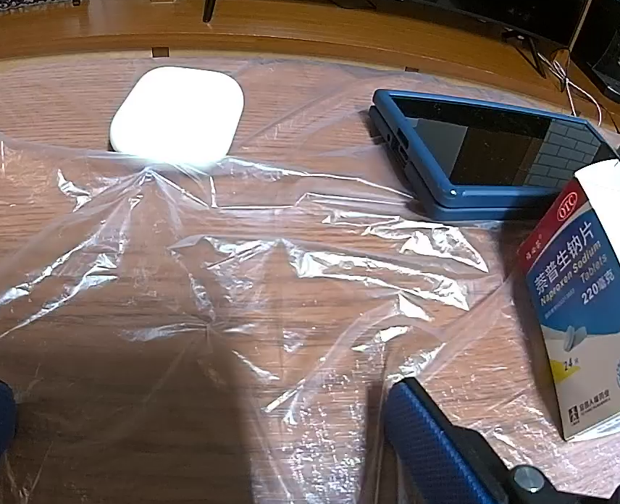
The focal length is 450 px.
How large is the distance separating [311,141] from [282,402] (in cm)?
10.5

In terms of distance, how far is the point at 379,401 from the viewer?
0.119 metres

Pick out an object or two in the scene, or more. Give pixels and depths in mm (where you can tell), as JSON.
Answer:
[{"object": "blue case", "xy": [492, 150], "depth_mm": 176}, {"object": "clear plastic bag", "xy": [203, 263]}, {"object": "white rounded box", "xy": [177, 122], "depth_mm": 150}]

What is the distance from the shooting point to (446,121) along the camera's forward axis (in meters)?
0.182

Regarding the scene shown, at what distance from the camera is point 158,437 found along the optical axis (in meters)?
0.100

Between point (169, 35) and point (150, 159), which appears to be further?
point (169, 35)

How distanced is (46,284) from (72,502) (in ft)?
0.214

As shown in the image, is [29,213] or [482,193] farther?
[482,193]

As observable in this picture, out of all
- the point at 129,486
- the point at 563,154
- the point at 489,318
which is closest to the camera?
the point at 129,486

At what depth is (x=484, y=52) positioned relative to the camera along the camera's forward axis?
1.082m

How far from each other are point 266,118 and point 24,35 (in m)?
0.972

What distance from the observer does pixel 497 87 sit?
1.038 metres

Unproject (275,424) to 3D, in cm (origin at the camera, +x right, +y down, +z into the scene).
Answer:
(-0.7, 4.4, 10.9)

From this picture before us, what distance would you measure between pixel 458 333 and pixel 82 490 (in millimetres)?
119

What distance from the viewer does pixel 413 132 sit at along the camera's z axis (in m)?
0.170

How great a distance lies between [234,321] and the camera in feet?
0.405

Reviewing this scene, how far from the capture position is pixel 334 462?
0.349ft

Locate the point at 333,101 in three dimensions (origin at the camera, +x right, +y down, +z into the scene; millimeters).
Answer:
(13, -69, 198)
